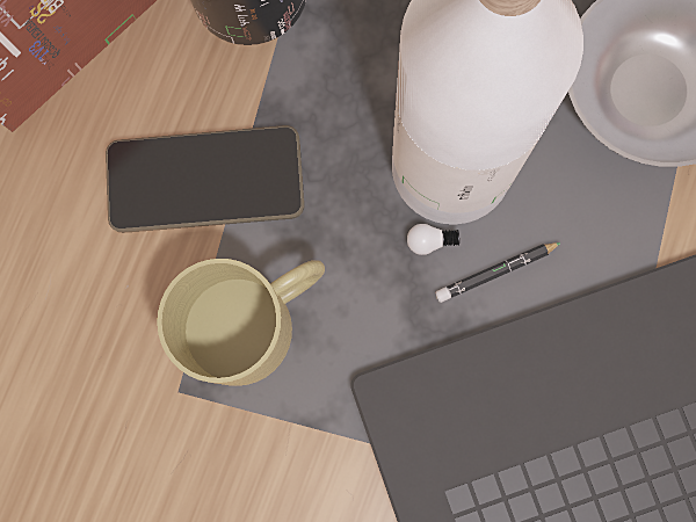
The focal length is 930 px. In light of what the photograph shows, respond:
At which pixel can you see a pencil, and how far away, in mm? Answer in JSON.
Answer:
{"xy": [494, 272], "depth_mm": 658}

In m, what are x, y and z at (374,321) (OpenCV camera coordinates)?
(0.019, 0.043, 0.663)

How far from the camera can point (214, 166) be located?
676 millimetres

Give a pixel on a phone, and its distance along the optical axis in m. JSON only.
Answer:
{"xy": [204, 179], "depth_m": 0.675}

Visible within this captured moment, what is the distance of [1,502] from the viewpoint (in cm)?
65.1

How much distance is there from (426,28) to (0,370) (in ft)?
1.36

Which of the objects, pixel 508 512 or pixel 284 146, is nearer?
pixel 508 512

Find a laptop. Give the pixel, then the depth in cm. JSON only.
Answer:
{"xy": [607, 443], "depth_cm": 63.3}

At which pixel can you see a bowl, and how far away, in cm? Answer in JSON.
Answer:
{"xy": [668, 72], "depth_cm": 68.2}

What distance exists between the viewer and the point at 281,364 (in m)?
0.66

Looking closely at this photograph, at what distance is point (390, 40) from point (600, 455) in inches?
13.14

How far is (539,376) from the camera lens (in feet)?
2.11

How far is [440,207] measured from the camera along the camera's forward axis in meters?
0.62

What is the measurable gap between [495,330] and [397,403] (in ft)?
0.28

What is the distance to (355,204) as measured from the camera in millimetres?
677

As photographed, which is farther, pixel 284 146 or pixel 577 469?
pixel 284 146

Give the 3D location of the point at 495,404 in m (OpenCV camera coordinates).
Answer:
(0.101, 0.098, 0.640)

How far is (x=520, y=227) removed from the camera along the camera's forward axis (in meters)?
0.67

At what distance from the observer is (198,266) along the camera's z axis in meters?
0.59

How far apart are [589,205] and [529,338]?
4.25 inches
